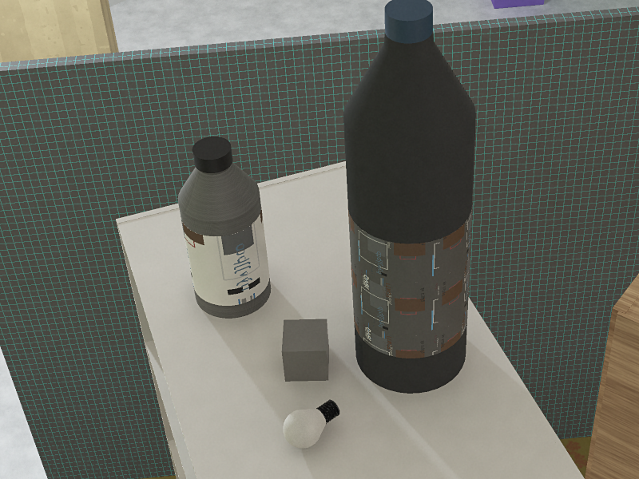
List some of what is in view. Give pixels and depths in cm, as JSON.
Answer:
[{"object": "cube", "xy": [305, 350], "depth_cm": 86.0}, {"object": "bulb", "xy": [308, 424], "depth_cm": 81.6}]

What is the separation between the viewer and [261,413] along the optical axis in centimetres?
86.0

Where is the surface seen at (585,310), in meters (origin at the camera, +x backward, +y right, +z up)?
(-1.763, 0.419, -0.112)

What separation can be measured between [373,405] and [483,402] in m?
0.08

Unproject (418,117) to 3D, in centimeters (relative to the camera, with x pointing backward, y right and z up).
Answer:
(-70.8, 6.3, 7.7)

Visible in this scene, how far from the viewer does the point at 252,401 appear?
2.852ft

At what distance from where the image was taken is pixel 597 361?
1.84m

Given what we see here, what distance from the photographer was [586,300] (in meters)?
1.75

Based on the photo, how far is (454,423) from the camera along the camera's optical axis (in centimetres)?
84.2

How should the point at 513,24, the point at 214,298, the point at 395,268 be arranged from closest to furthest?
the point at 395,268 → the point at 214,298 → the point at 513,24

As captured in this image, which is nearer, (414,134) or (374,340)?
(414,134)

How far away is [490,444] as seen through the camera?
0.82 m

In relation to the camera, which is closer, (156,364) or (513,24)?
(156,364)

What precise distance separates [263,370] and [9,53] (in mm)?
2031

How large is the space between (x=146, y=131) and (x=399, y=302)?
0.76 m

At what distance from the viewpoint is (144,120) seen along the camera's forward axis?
146.7 centimetres

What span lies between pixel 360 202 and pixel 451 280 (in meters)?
0.09

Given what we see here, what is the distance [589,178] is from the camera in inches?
62.43
